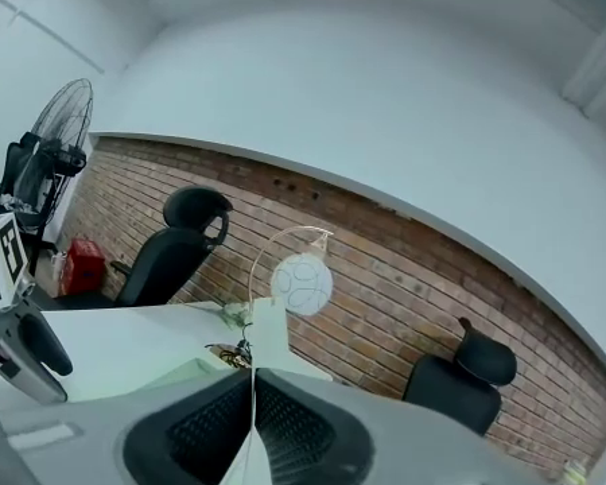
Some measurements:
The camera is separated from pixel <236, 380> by 3.2 in.
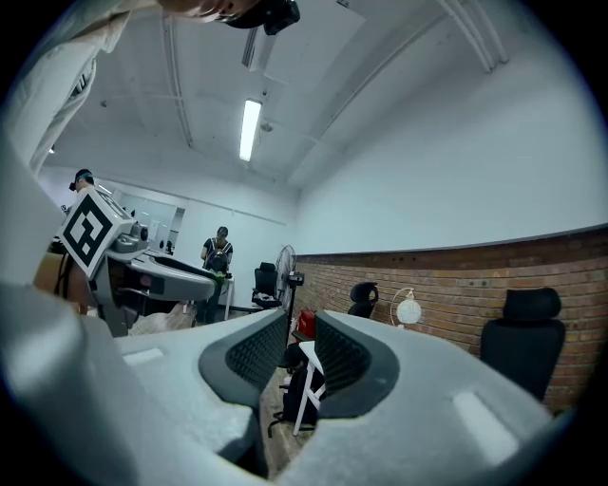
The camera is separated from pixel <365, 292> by 40.6 in.
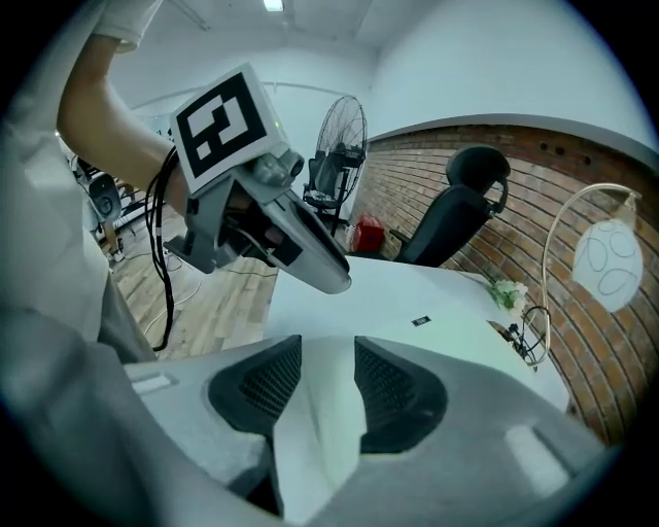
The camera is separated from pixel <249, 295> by 40.7 in.
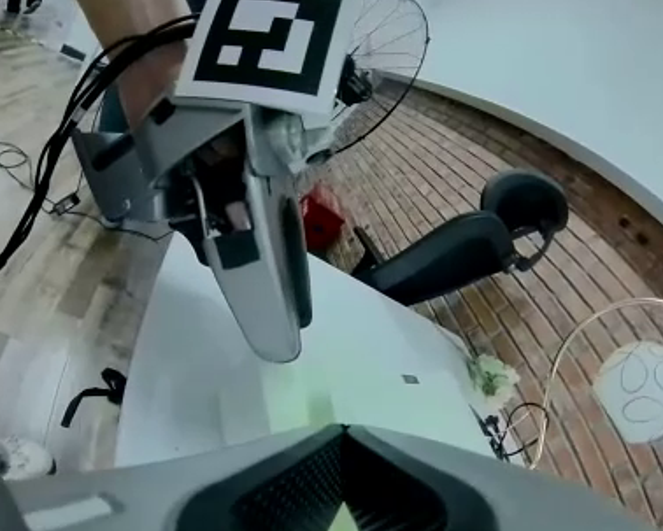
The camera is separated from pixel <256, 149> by 4.1 in.
